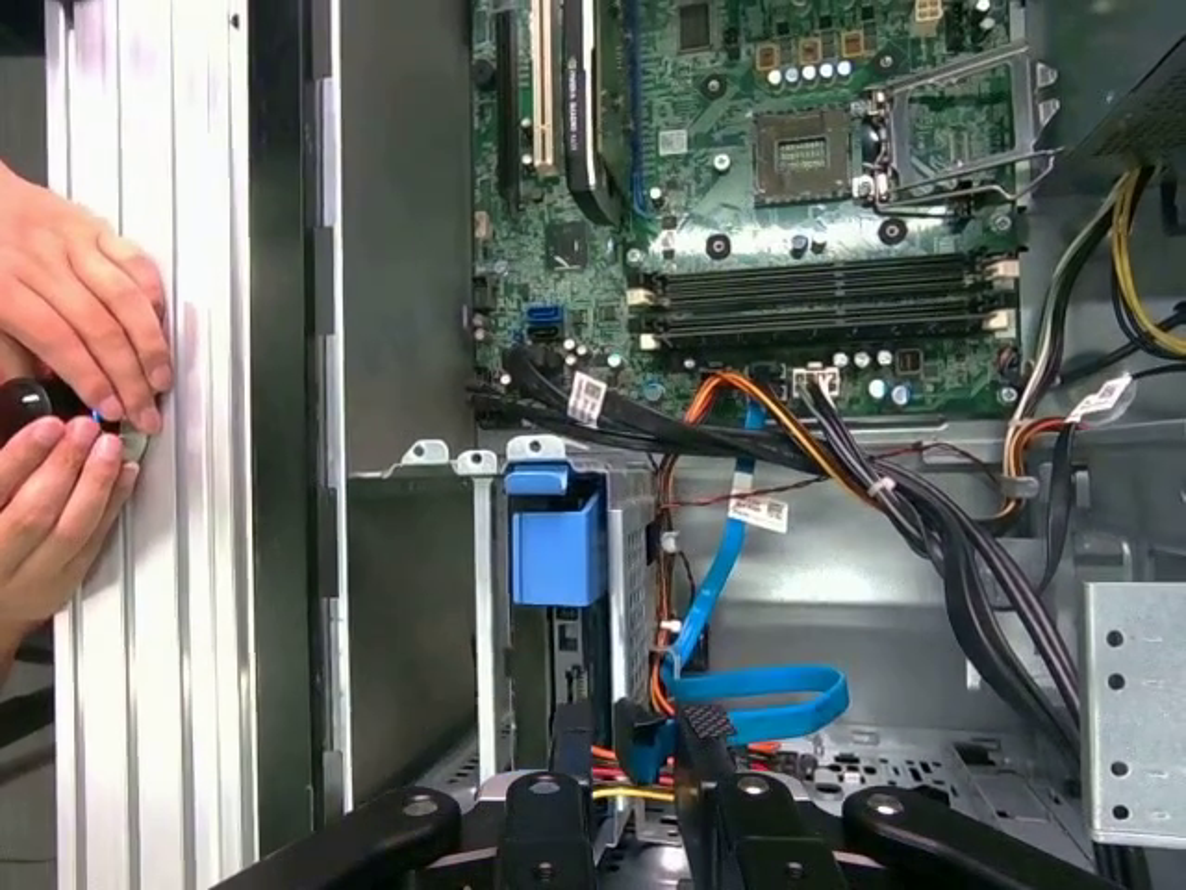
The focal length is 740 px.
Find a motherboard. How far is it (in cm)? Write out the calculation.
Position in the image: (755, 186)
Edge pixels: (475, 209), (1020, 209)
Span in pixels = 1020 - 475 = 545 px
Actual span: about 24.9 cm
Distance from the camera = focal length * actual span / span in pixels = 740 * 24.9 / 545 = 33.8 cm
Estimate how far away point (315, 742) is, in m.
0.211
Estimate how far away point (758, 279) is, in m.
0.328
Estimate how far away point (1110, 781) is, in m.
0.171
